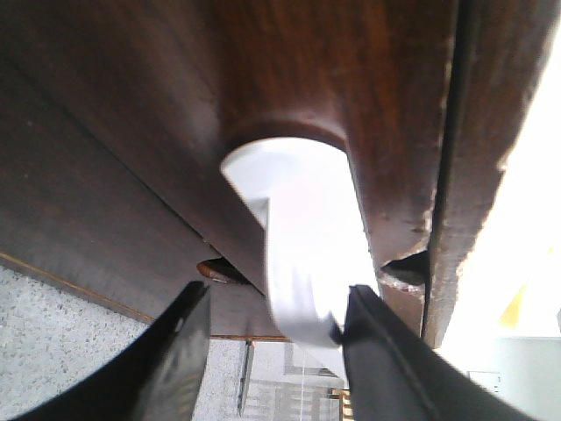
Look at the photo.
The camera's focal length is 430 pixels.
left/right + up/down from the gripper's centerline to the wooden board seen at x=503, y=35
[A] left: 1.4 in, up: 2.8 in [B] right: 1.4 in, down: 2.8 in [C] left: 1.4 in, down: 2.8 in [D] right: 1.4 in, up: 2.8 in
D
